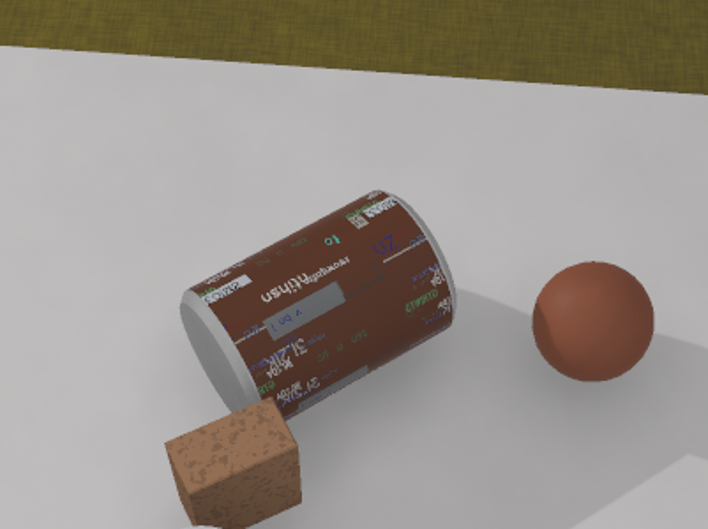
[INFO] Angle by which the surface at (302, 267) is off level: 6 deg
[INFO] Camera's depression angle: 57 deg
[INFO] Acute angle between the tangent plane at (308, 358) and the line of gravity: 37 deg
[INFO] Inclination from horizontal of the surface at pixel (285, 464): 90 deg
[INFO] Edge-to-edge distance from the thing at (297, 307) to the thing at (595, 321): 37 millimeters
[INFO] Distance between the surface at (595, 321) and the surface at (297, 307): 135 millimeters
